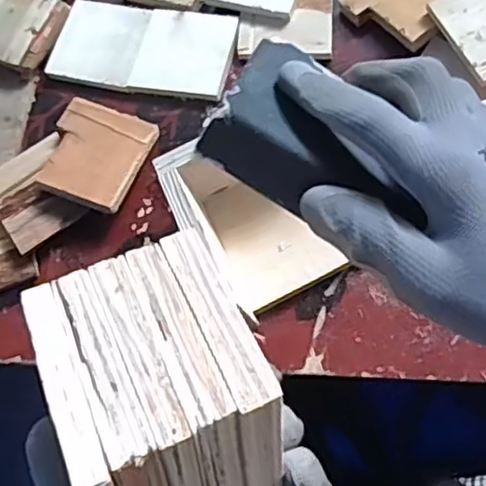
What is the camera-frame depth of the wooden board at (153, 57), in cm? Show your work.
Edge pixels: (55, 41), (232, 61)
Real span parallel to the image plane ≈ 17.5 cm
Apparent span = √((232 − 55)² + (61 − 41)²) = 178 px
Focal length ≈ 640 px
Depth = focal length × real span / apparent span = 640 × 17.5 / 178 = 62.9 cm
